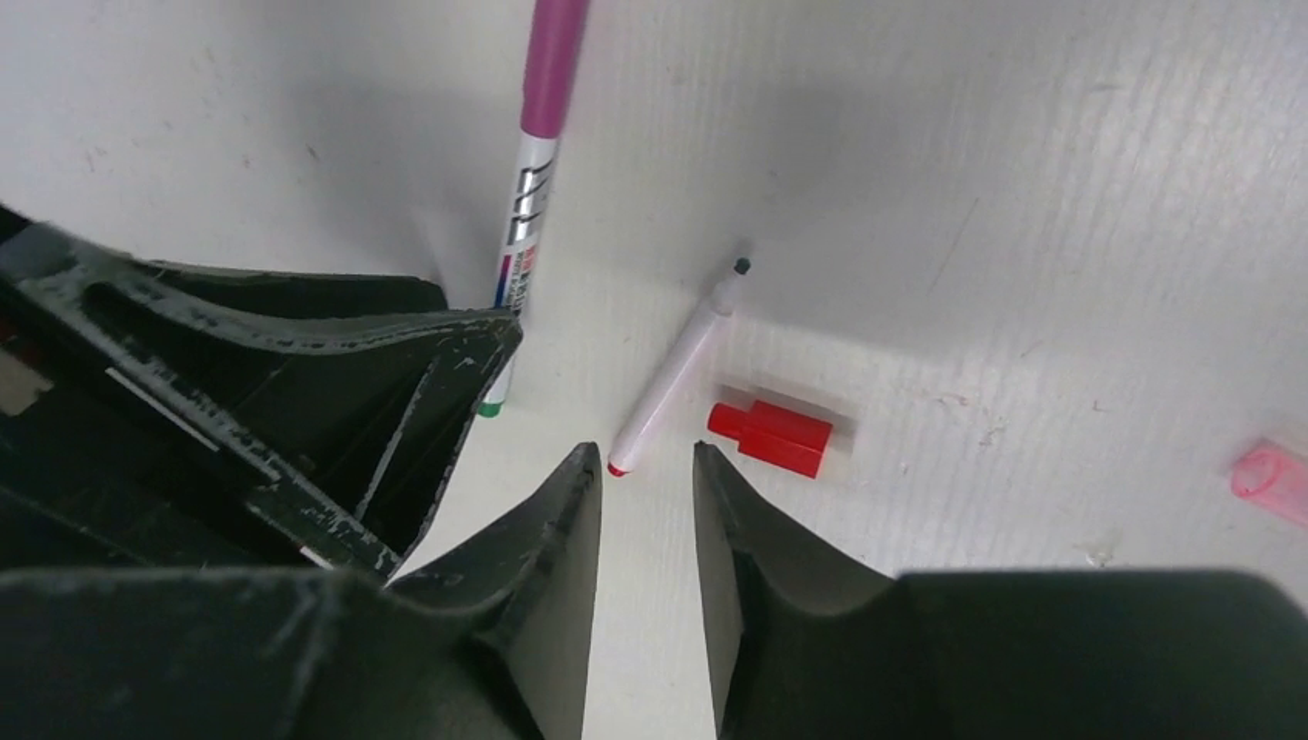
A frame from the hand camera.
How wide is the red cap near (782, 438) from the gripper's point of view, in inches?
It measures about 0.6 inches.

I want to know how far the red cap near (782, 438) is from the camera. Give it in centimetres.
18.2 centimetres.

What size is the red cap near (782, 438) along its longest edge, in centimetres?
Roughly 3.3 centimetres.

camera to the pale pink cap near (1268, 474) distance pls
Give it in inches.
Estimated at 5.8 inches.

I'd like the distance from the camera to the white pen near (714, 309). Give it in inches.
Roughly 7.1 inches from the viewpoint.

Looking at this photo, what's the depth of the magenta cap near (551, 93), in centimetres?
Depth: 17.0 centimetres.

